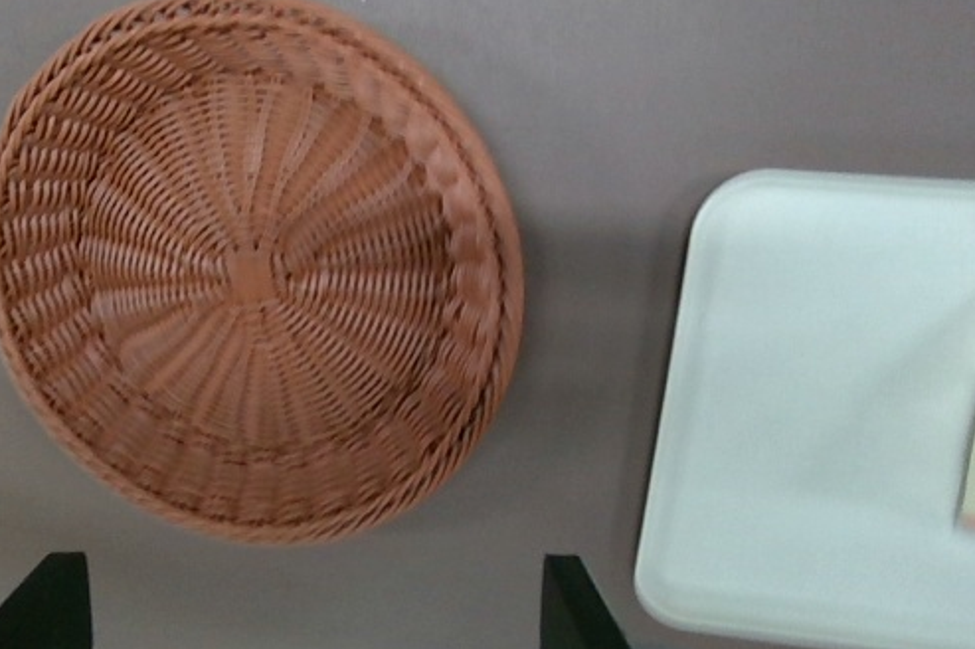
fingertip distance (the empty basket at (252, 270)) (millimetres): 284
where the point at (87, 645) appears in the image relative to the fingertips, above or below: below
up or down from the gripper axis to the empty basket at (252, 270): up
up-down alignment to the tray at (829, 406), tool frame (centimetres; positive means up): -3.7
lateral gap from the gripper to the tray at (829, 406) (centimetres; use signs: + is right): +25.6
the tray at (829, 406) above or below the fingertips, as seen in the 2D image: above
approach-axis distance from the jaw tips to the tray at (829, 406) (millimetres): 242
